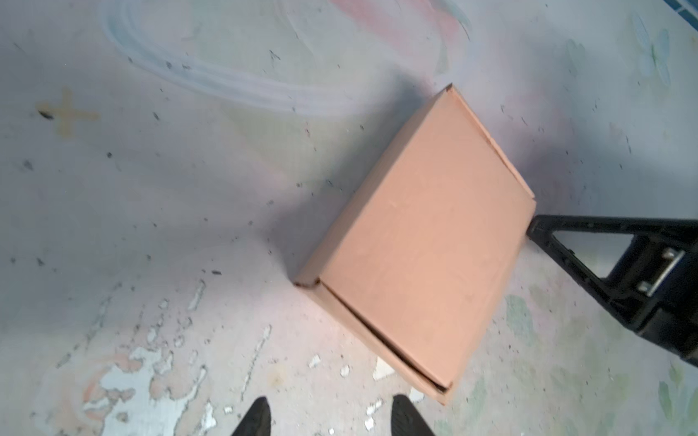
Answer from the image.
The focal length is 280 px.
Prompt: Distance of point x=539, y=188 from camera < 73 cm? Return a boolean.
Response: true

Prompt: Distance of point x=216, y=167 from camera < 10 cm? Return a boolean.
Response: false

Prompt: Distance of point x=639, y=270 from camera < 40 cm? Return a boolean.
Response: true

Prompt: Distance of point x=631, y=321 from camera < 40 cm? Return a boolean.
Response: true

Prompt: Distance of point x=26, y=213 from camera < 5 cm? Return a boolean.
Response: false

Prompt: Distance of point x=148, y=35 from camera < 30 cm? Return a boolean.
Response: true

